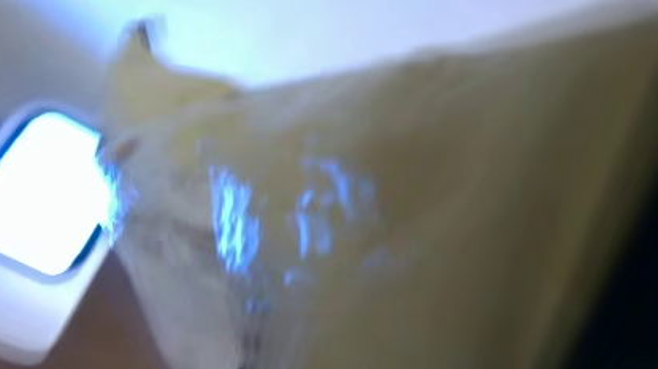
(1) What distance separates the lit scanner at pixel <27, 225> from the camera, in mm? Just the number.
Solution: 294
(2) Say the depth of the spot at <183, 16>. Answer in mm. Just the number.
Solution: 299
(3) Determine the distance from the spot at <3, 22> to the lit scanner at pixel <27, 225>. Answer in mm. Just the number.
Solution: 138
(4) Give me the depth of the spot at <22, 72>. Answer in mm. Just the number.
Solution: 351
